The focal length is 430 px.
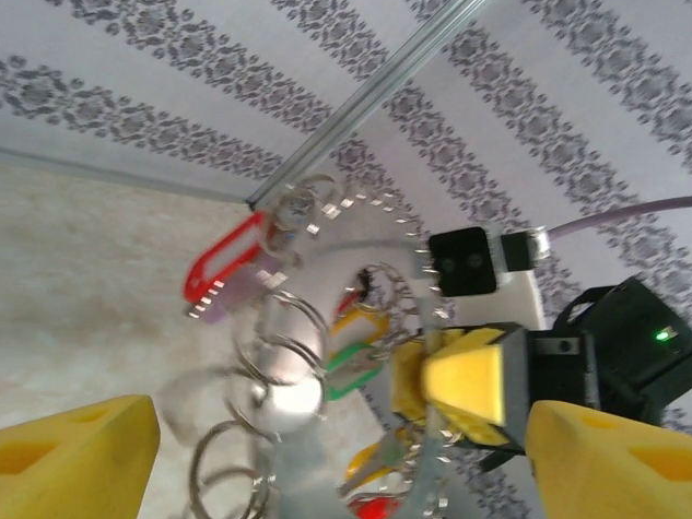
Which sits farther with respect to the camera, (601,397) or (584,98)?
(584,98)

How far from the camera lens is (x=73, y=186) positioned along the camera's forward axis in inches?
20.07

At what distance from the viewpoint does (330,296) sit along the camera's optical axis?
0.511 feet

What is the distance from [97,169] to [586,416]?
642 millimetres

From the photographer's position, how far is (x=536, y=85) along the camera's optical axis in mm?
676

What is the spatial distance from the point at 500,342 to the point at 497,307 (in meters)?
0.07

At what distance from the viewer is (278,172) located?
85.6cm

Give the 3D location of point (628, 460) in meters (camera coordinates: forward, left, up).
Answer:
(0.066, -0.043, -0.031)

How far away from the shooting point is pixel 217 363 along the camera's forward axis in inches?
20.19

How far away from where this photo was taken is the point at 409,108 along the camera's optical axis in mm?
769

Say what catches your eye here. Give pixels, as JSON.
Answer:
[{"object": "purple cable", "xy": [642, 211]}]

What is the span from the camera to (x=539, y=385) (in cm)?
22.9

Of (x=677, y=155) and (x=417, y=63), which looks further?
(x=417, y=63)

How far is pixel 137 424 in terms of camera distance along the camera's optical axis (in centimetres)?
8.5

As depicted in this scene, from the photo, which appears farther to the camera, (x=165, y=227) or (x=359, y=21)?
(x=359, y=21)

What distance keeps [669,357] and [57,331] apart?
478mm

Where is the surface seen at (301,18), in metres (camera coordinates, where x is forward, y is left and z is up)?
(0.576, 0.060, 0.325)

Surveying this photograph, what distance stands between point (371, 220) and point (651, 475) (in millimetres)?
115
